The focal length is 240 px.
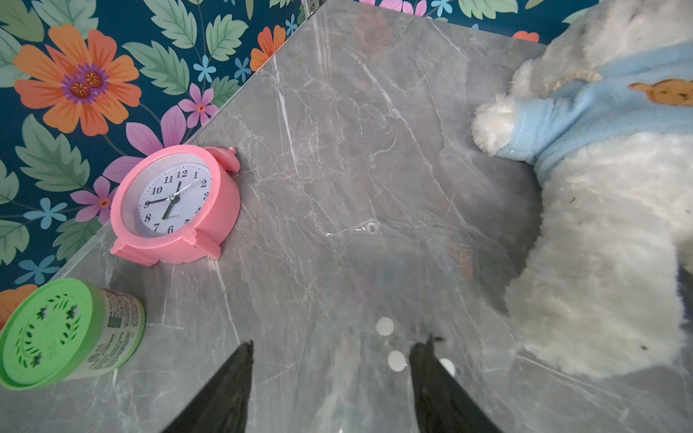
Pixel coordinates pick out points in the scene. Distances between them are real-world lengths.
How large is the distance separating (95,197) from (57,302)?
17.6 cm

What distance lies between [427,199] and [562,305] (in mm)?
131

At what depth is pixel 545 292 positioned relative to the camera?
13.7 centimetres

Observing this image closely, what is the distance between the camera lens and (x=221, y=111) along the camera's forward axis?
1.064 feet

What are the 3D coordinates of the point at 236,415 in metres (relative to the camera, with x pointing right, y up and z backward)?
(-0.033, -0.061, -0.080)

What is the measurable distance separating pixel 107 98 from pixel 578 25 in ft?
1.562

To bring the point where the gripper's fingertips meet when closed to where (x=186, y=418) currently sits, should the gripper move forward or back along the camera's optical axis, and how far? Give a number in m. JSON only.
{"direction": "back", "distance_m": 0.033}

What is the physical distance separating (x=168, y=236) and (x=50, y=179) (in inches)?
7.67

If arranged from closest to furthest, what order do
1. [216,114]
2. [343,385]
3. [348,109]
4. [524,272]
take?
1. [524,272]
2. [343,385]
3. [348,109]
4. [216,114]

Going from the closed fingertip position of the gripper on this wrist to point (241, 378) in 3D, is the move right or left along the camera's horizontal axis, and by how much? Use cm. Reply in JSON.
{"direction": "left", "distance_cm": 3.3}

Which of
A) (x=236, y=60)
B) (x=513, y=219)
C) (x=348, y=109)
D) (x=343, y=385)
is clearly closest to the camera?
(x=343, y=385)

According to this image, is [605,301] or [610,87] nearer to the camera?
[605,301]

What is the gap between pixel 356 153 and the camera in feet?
0.893

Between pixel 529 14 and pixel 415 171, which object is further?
pixel 529 14

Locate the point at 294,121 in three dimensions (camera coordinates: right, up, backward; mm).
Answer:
(-51, 113, -302)

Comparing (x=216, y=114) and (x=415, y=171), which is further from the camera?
(x=216, y=114)

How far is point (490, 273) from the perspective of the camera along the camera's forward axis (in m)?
0.204

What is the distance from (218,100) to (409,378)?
1.431ft

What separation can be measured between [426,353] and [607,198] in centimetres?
15.8

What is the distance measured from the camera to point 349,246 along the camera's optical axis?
22.8cm

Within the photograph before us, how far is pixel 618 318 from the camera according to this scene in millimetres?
118

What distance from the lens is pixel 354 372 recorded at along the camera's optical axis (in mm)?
186

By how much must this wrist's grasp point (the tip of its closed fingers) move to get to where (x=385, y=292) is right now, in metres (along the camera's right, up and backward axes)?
(0.043, -0.010, -0.112)

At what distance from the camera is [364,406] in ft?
0.579

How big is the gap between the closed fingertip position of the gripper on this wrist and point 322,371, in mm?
112

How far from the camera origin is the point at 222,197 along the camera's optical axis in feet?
0.759

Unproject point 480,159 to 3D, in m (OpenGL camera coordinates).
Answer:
(0.152, 0.057, -0.251)
